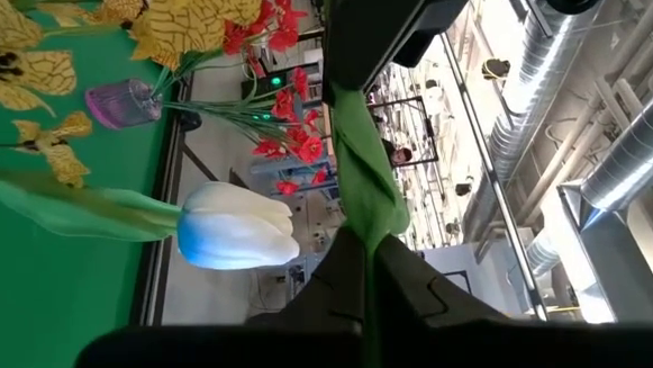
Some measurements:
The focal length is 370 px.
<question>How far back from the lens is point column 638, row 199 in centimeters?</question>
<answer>approximately 266 cm</answer>
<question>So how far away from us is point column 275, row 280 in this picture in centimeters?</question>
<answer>approximately 356 cm</answer>
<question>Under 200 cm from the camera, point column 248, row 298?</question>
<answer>no</answer>
